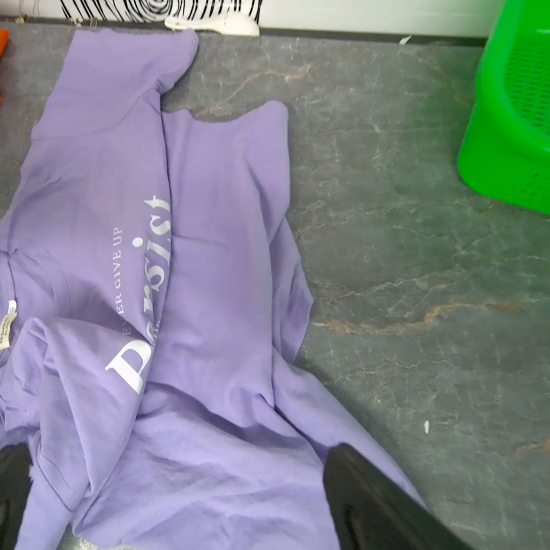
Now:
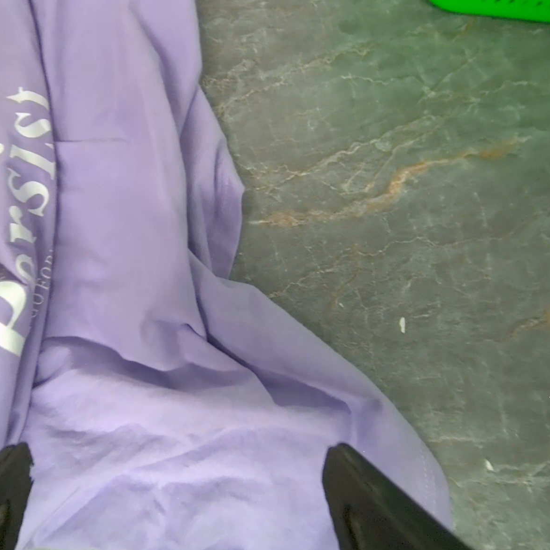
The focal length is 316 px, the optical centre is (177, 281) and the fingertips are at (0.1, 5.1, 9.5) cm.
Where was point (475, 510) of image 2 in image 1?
out of view
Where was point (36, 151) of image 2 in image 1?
[161, 245]
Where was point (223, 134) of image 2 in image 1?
[299, 254]
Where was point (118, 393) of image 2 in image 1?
[208, 437]
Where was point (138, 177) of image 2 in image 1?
[236, 279]
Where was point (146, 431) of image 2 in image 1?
[225, 470]
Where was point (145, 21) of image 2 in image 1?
[252, 167]
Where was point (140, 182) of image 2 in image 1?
[237, 283]
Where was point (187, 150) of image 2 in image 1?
[274, 265]
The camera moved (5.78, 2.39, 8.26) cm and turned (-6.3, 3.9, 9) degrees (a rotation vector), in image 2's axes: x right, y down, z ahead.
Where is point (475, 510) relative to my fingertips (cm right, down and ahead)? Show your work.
Same point in image 1: out of view, so can't triangulate
Depth by eye ≈ 17.4 cm
Right of the camera ≈ 16.5 cm
Down from the camera ≈ 11.8 cm
From the fingertips = (right, down, depth) - fingertips = (16.5, 11.8, 17.4) - (0.1, 5.1, 9.5) = (16.4, 6.7, 7.9) cm
Would closing now pinch that exact spot? no
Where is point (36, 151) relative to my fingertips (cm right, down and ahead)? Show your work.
Same point in image 1: (161, 245)
Lens distortion: small
Corrected for the turn = (161, 245) rotated by (6.3, -3.9, -9) degrees = (131, 214)
Disparity in x = 131 - 36 = 95 px
Pixels from centre = 131 - 177 = -46 px
Depth = (focal length * move right - pixels from centre * move ahead) / disparity = (316 * 5.78 - (-46) * 8.26) / 95 = (1826.48 - (-379.96)) / 95 = 2206.44 / 95 = 23.2 cm
Right of the camera ≈ -10.4 cm
Down from the camera ≈ -8.9 cm
From the fingertips = (right, down, depth) - fingertips = (-10.4, -8.9, 23.2) - (0.1, 5.1, 9.5) = (-10.5, -14.0, 13.7) cm
Would closing now pinch that exact spot? no
